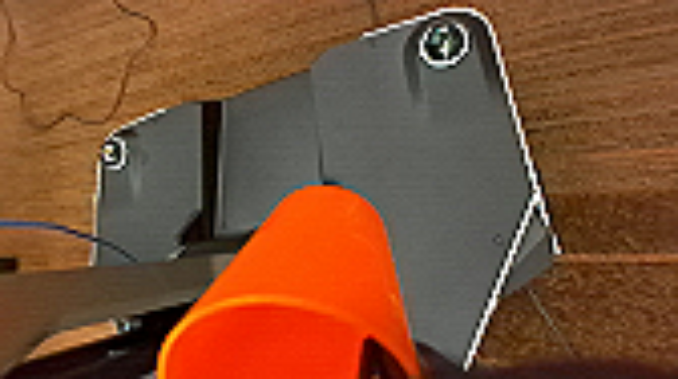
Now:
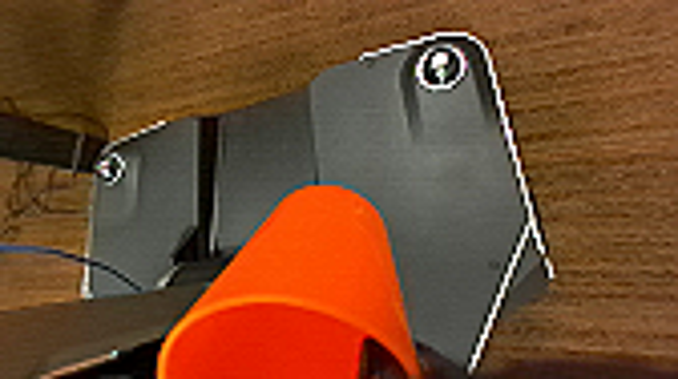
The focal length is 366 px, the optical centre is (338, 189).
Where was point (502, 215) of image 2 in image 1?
[506, 191]
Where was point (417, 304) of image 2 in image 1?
[422, 281]
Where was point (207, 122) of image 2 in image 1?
[210, 107]
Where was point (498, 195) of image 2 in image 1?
[503, 172]
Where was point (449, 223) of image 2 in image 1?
[454, 201]
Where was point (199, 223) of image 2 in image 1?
[203, 207]
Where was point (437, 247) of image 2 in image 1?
[442, 225]
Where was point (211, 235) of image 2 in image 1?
[216, 219]
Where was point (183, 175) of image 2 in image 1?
[187, 159]
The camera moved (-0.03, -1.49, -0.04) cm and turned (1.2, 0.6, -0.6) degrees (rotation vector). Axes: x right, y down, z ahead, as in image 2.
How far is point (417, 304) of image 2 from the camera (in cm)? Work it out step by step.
In image 1: (422, 281)
Lens distortion: small
With the camera's turn undone = (422, 281) rotated by (-1.2, -0.6, 0.6) degrees = (417, 290)
Parallax in y = 290 − 304 = -14 px
Pixels from centre = 290 − 189 = 101 px
Depth = (focal length × move down − pixels from centre × move ahead) ÷ parallax = (366 × (-1.49) − 101 × (-0.04)) ÷ (-14) = (-545.34 − (-4.04)) ÷ (-14) = -541.3 ÷ (-14) = 38.7 cm
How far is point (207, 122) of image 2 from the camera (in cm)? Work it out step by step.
In image 1: (210, 107)
Lens distortion: small
With the camera's turn undone = (210, 107) rotated by (-1.2, -0.6, 0.6) degrees = (207, 113)
Parallax in y = 113 − 122 = -9 px, too small to triangulate
Depth by eye ≈ 58.2 cm
